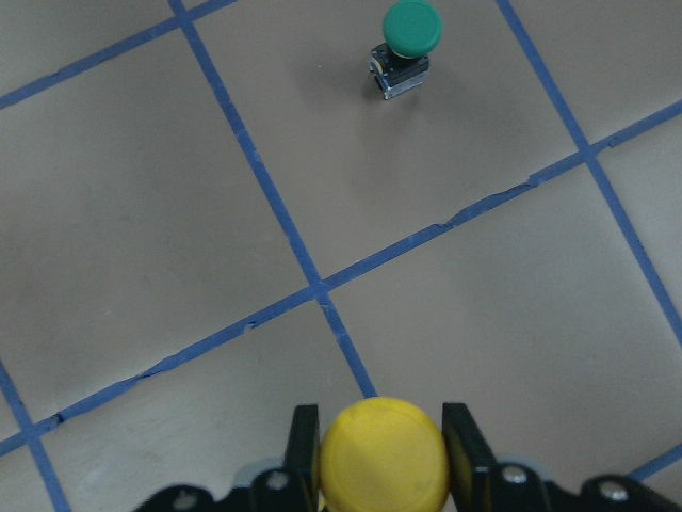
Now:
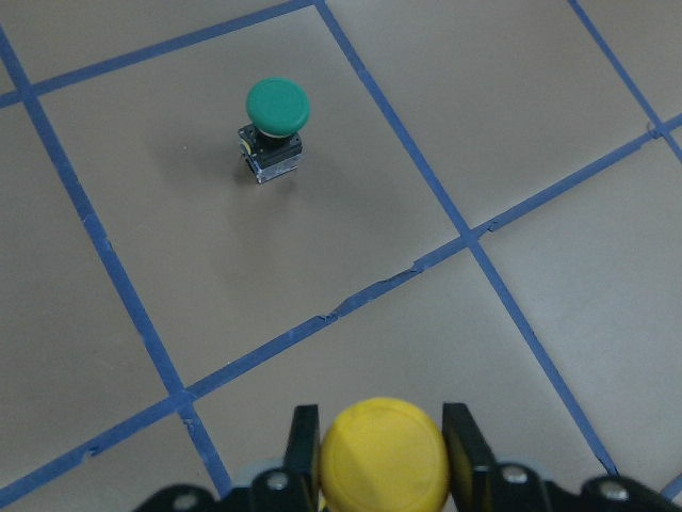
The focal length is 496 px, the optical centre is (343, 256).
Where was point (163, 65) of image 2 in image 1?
out of view
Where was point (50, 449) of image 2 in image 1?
[221, 320]
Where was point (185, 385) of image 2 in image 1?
[322, 278]
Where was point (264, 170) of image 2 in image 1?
[392, 87]
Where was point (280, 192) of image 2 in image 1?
[405, 108]
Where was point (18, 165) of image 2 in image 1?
[181, 86]
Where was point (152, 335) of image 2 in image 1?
[295, 235]
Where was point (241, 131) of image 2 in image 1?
[373, 51]
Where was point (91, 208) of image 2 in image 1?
[241, 124]
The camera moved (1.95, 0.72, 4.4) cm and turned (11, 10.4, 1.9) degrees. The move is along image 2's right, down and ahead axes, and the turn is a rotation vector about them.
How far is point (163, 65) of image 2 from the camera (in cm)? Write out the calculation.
Same point in image 1: out of view, so can't triangulate
Depth ≈ 37.3 cm
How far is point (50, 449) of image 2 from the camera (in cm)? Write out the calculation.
Same point in image 1: (221, 320)
Lens distortion: small
With the camera's turn undone = (221, 320) rotated by (-11, -10.4, -1.9) degrees = (115, 435)
Parallax in x = 115 - 50 = 65 px
Pixels from centre = 115 - 343 = -228 px
Depth = (focal length · move right - pixels from centre · move ahead) / parallax = (496 · 1.95 - (-228) · 4.4) / 65 = (967.2 - (-1003.2)) / 65 = 1970.4 / 65 = 30.3 cm
